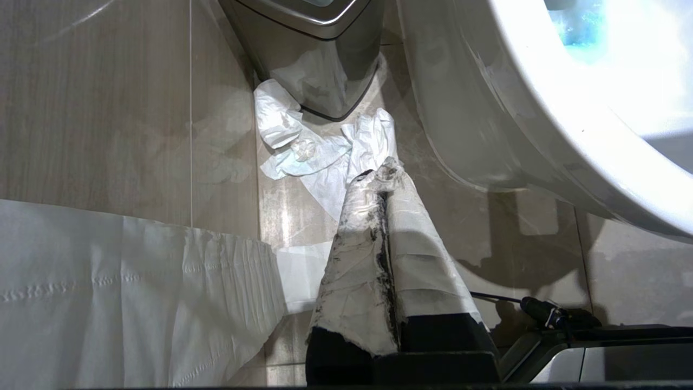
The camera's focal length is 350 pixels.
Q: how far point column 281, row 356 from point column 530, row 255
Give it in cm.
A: 51.8
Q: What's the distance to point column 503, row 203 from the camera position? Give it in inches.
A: 27.5
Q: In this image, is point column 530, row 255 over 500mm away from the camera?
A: yes
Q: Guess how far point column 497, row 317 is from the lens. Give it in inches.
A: 26.2
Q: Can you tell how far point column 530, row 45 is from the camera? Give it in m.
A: 0.200
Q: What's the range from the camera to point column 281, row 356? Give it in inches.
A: 26.3
